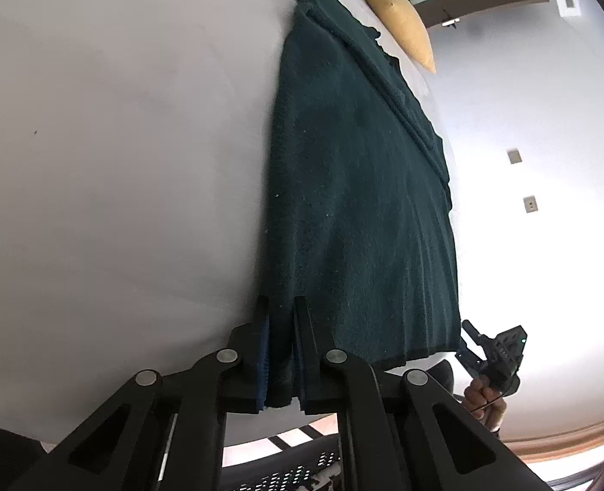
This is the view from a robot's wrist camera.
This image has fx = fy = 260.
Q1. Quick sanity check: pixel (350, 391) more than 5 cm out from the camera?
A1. Yes.

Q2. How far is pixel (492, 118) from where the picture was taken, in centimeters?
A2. 144.4 cm.

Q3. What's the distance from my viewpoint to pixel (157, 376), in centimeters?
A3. 6.5 cm.

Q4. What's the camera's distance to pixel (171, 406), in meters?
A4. 0.061 m.

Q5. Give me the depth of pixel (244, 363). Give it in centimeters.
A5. 7.7 cm.

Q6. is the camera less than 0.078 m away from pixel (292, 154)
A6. No.

